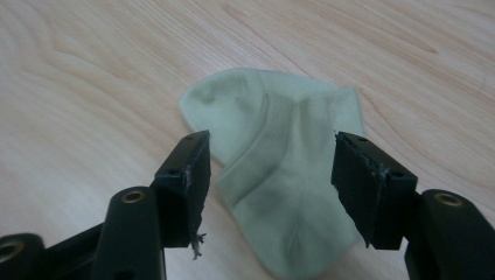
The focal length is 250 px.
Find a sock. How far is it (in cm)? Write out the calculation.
Pixel: (273, 113)
Opposite edges: (254, 70), (340, 254)
Size in pixels = sqrt((340 - 254)**2 + (254 - 70)**2) = 203 px
True size ~ 11.7 cm
Depth = focal length * true size / size in pixels = 250 * 11.7 / 203 = 14.4 cm
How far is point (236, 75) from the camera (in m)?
0.161
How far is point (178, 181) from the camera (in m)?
0.067
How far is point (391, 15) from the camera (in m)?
0.184
